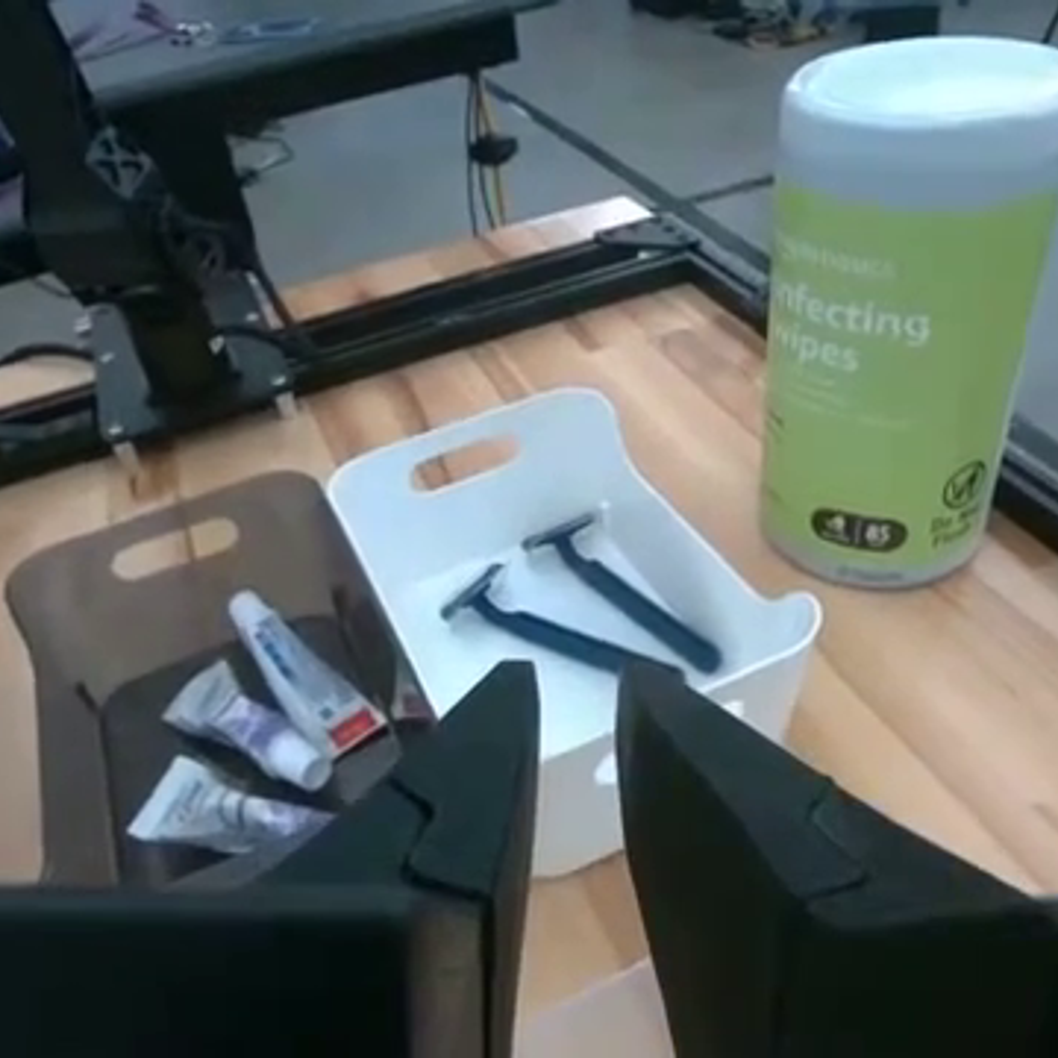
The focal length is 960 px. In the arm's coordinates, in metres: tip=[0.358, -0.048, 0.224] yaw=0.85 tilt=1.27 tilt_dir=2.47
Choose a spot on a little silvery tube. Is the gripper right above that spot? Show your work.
Little silvery tube: pixel (204, 812)
Where the gripper would land: below the picture
Gap right in the picture ≈ -0.155 m
Gap up in the picture ≈ 0.146 m
Picture right, in the arm's axes = (cos(yaw), sin(yaw)) = (cos(0.85), sin(0.85)) = (0.660, 0.751)
Picture up, in the arm's axes = (-sin(yaw), cos(yaw)) = (-0.751, 0.660)
Move = gap right · picture right + gap up · picture up = -0.155 · (0.660, 0.751) + 0.146 · (-0.751, 0.660) = (-0.212, -0.020) m
New position = tip + move = (0.358, -0.048) + (-0.212, -0.020) = (0.146, -0.068) m
Length of the move = √((-0.212)² + (-0.020)²) = 0.213 m
Lined up (within 0.02 m)? 0.213 ≥ 0.02, so no
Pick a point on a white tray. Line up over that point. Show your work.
White tray: pixel (427, 539)
Where the gripper would land: below the picture
Gap right in the picture ≈ -0.075 m
Gap up in the picture ≈ 0.290 m
Picture right, in the arm's axes = (cos(yaw), sin(yaw)) = (cos(0.85), sin(0.85)) = (0.660, 0.751)
Picture up, in the arm's axes = (-sin(yaw), cos(yaw)) = (-0.751, 0.660)
Move = gap right · picture right + gap up · picture up = -0.075 · (0.660, 0.751) + 0.290 · (-0.751, 0.660) = (-0.267, 0.135) m
New position = tip + move = (0.358, -0.048) + (-0.267, 0.135) = (0.091, 0.087) m
Length of the move = √((-0.267)² + 0.135²) = 0.299 m
Already lined up (within 0.02 m)? 0.299 ≥ 0.02, so no
